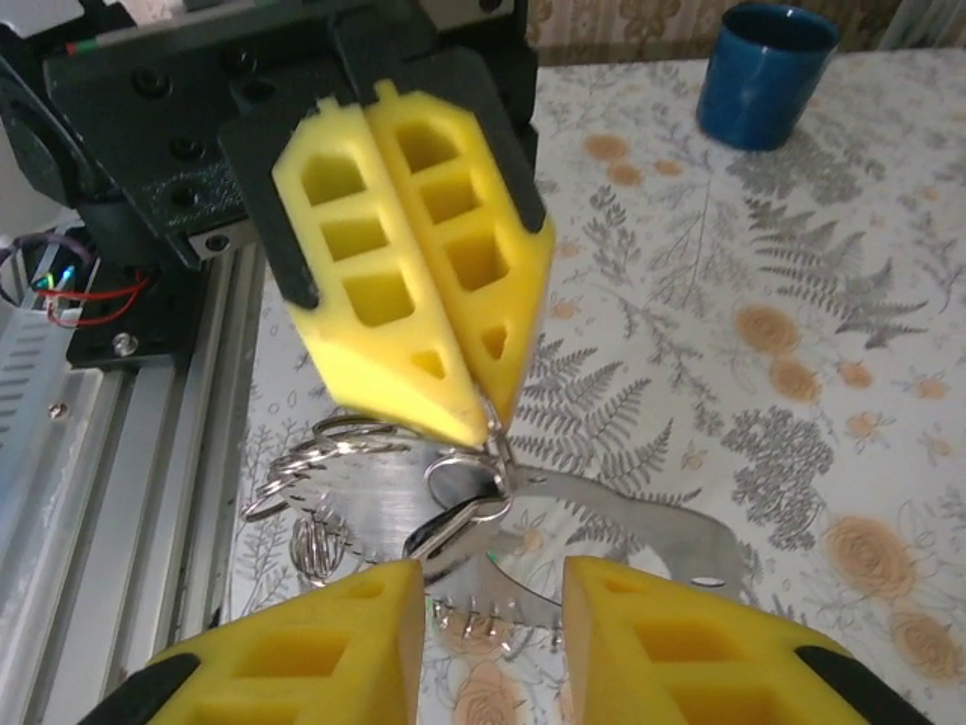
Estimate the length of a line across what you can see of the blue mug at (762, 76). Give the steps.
Real span ≈ 8.3 cm
Opposite edges: (709, 60), (812, 91)
Span in pixels = √((812 - 709)² + (91 - 60)²) = 108 px
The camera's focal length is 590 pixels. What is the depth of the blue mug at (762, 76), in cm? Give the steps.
Distance from the camera = focal length × real span / span in pixels = 590 × 8.3 / 108 = 45.3 cm
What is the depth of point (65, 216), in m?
0.432
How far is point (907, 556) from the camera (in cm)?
28.7
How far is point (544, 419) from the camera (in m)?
0.333
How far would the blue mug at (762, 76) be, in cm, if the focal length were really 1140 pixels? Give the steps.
Distance from the camera = focal length × real span / span in pixels = 1140 × 8.3 / 108 = 87.6 cm
